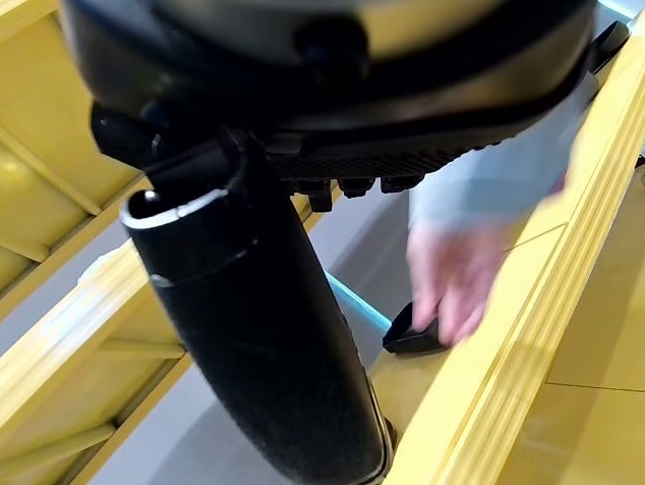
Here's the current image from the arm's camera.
> How far away does pixel (299, 57) sit from the point where this was shot?
0.043m
> Estimate how far from the lens pixel (185, 174) is.
0.055m
> Pixel (309, 451) — depth?
0.072m
> Depth reading at pixel (329, 388)?
0.066m
> Tell me if pixel (483, 146) is nearer to the camera than 0.03m.
no
> In this picture, how far from the camera is pixel (352, 438)?
0.075m
> Tell me the distance from the camera to pixel (343, 333).
0.070m
